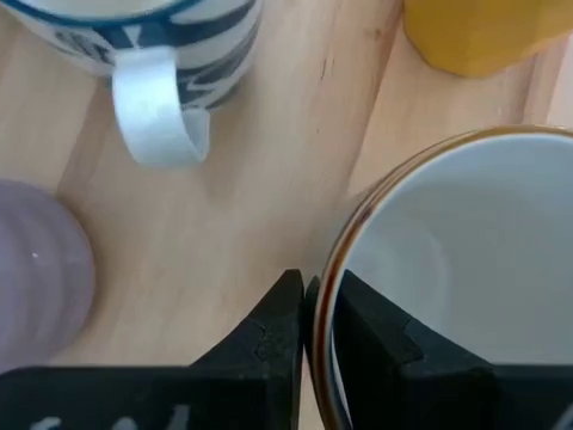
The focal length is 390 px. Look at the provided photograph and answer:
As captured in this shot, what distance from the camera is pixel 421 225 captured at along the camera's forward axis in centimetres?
14.8

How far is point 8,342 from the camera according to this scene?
0.12 m

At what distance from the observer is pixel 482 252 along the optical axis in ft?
0.47

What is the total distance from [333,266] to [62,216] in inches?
5.43

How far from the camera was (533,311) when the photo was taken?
13.4 cm

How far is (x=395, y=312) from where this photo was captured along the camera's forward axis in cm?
7.8

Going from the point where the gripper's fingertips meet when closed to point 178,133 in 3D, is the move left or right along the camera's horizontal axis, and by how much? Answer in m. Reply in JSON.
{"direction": "left", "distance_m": 0.040}

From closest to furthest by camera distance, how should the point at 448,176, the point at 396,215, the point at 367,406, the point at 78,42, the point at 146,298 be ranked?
1. the point at 367,406
2. the point at 78,42
3. the point at 448,176
4. the point at 396,215
5. the point at 146,298

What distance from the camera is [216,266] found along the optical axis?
0.20 metres

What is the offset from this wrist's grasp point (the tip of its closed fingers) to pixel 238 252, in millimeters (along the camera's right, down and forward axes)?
(-34, 0, 87)

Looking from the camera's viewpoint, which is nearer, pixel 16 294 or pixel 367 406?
pixel 367 406

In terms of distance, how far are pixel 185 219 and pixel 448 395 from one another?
0.547 feet

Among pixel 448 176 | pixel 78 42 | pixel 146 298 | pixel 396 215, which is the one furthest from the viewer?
pixel 146 298

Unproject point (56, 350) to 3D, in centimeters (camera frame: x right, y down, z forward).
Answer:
(-10.2, 6.0, 16.9)

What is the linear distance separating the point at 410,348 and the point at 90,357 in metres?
0.18

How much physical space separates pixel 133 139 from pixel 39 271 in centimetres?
7.0

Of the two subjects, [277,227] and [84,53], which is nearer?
[84,53]

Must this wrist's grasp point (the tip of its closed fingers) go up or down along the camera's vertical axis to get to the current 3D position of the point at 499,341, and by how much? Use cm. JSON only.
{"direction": "down", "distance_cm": 2.7}

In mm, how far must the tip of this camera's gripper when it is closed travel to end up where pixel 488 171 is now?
59

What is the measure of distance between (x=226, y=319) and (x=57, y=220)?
8.9 cm

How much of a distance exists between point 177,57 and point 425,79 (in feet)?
0.49

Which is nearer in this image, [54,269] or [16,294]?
[16,294]

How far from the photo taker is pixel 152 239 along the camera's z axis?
19.4cm

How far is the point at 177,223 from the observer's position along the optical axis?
7.67 inches

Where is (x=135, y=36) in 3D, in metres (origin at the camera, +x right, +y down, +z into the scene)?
(-0.037, -0.044, 0.095)

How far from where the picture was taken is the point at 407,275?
0.524 feet

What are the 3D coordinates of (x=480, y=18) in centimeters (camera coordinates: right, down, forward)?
(8.0, -8.1, 15.9)
